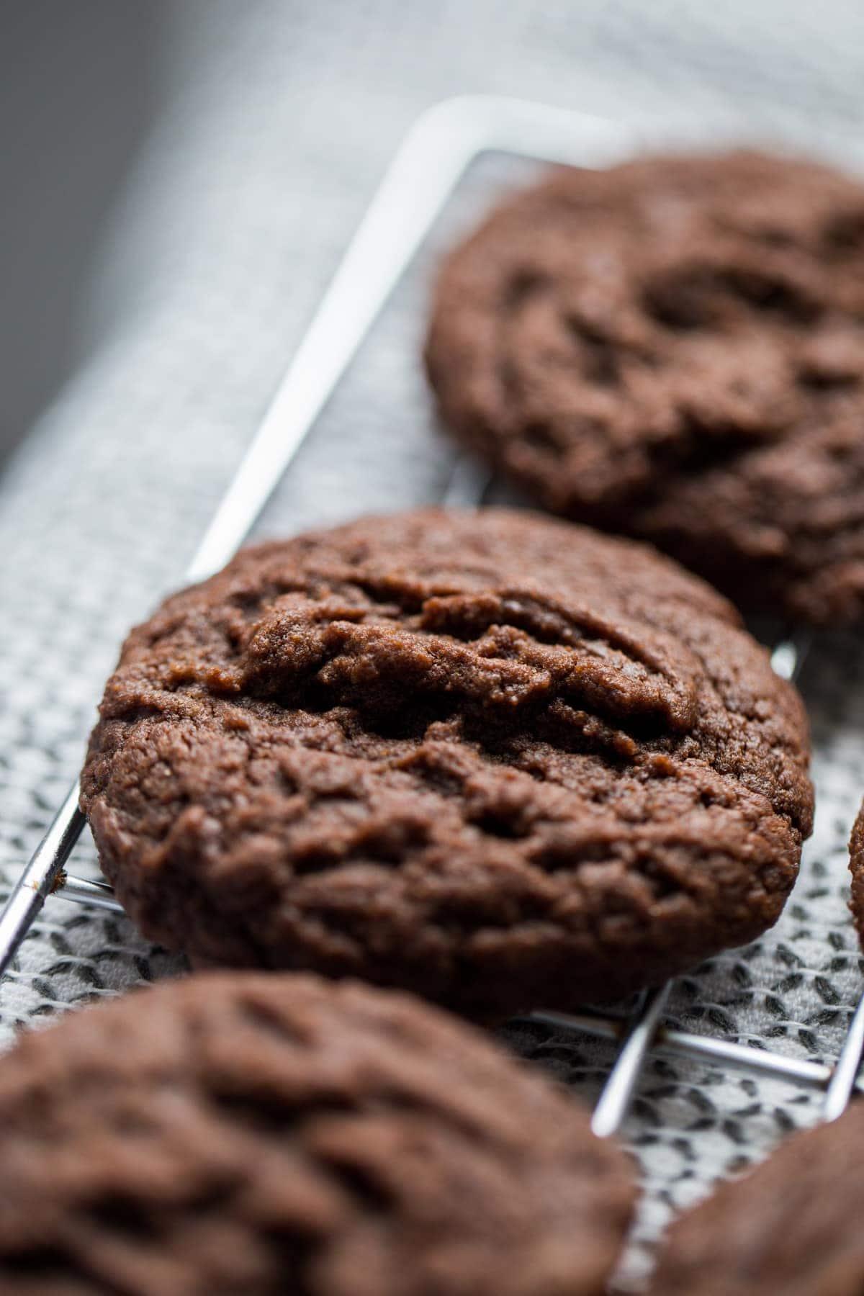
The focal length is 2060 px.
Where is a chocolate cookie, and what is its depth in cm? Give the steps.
Location: (450, 764)
Endpoints: (92, 753), (807, 779)
Size in the image = √((807 - 92)² + (779 - 753)²) = 715 px
Physical size ≈ 7.7 cm
Distance from the camera = focal length × physical size / size in the image = 2060 × 7.7 / 715 = 22.2 cm
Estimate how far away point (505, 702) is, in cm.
22.3
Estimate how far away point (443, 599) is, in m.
0.232
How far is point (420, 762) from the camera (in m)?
0.218
